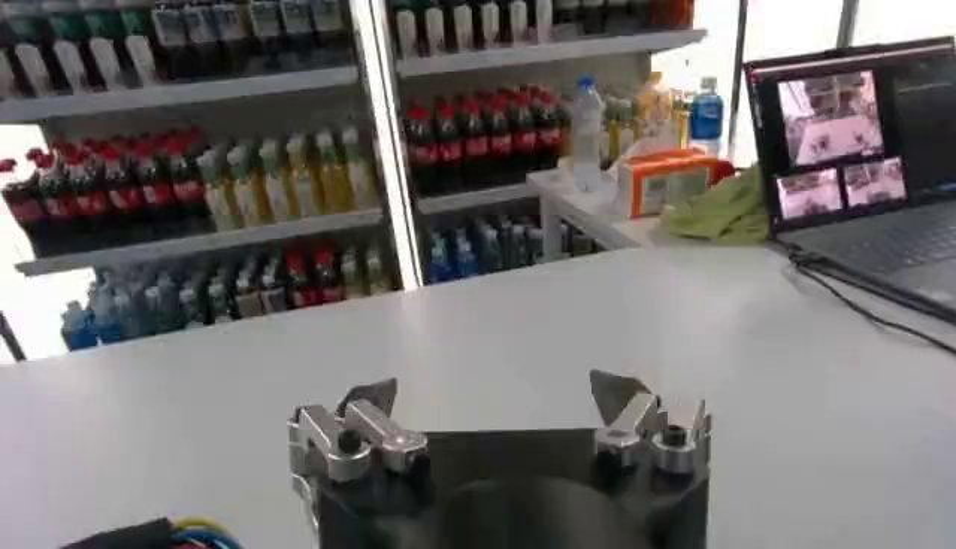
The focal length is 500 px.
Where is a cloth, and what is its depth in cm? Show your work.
Pixel: (722, 217)
Edges: (708, 191), (731, 244)
Span in the image = sqrt((731 - 708)^2 + (244 - 191)^2) = 58 px
Physical span ≈ 8.5 cm
Depth = focal length * physical span / span in the image = 500 * 8.5 / 58 = 73.3 cm
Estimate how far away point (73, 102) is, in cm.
111.3
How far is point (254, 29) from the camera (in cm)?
118.1
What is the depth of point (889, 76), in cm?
70.3
